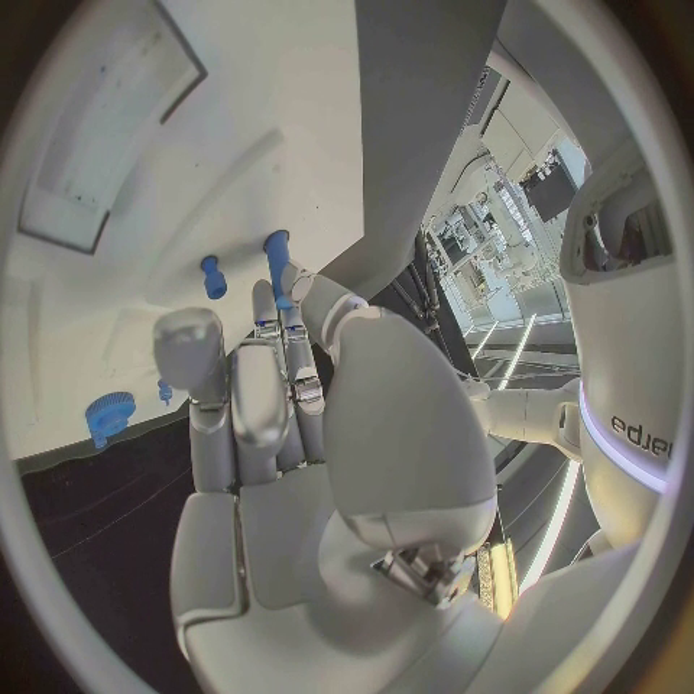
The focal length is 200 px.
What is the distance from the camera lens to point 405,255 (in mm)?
478

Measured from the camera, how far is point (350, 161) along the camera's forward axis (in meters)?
0.119

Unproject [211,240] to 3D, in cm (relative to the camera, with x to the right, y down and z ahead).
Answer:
(-7.7, -5.1, 9.6)

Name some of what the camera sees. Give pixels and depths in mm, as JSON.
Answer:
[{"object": "blue peg", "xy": [276, 259], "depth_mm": 123}]

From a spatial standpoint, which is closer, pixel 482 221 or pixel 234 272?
pixel 234 272

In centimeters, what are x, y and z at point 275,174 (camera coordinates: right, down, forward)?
(-3.7, -7.9, 9.3)

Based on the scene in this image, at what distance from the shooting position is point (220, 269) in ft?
0.390

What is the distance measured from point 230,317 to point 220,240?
9.3 cm

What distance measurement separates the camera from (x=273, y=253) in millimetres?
123

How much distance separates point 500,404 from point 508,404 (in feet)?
0.053

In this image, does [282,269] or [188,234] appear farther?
[282,269]

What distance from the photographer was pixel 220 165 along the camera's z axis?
67 mm

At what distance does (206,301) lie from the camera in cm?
13.3

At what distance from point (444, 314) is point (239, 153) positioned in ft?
5.054

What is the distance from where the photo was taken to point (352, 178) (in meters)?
0.136

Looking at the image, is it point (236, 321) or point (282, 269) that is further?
point (236, 321)

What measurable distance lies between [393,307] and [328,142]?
60.9 cm

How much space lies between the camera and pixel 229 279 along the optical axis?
13.4cm
